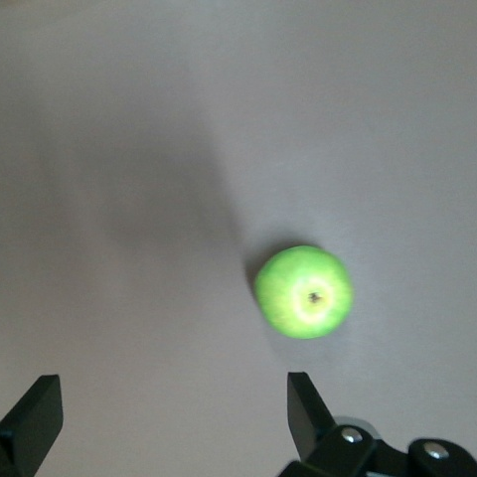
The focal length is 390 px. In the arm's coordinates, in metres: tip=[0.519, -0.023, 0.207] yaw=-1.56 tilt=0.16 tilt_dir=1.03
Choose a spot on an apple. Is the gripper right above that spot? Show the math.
Apple: at (302, 285)
Where the gripper would land: (215, 295)
Error right in the picture: about 0.072 m
Error up in the picture: about 0.018 m
Picture right, in the arm's axes = (cos(yaw), sin(yaw)) = (cos(-1.56), sin(-1.56)) = (0.011, -1.000)
Picture up, in the arm's axes = (-sin(yaw), cos(yaw)) = (1.000, 0.011)
Move = error right * picture right + error up * picture up = 0.072 * (0.011, -1.000) + 0.018 * (1.000, 0.011) = (0.019, -0.072) m
Target = tip + move = (0.519, -0.023) + (0.019, -0.072) = (0.538, -0.095) m
Length of the move = sqrt(0.019^2 + (-0.072)^2) = 0.074 m
Lined up (within 0.02 m)? 0.074 >= 0.02, so no
